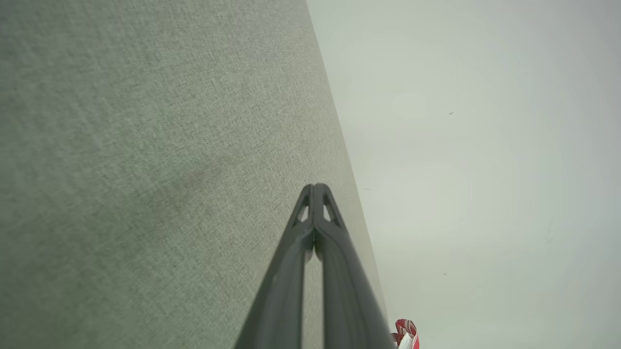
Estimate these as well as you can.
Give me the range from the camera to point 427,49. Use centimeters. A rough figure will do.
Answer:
39 centimeters
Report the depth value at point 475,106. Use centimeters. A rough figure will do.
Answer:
38 centimeters
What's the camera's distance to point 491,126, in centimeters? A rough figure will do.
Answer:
38 centimeters
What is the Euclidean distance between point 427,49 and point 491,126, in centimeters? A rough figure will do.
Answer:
17 centimeters
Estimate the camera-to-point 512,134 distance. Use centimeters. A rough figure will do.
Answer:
38 centimeters
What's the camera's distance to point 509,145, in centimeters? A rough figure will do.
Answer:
39 centimeters
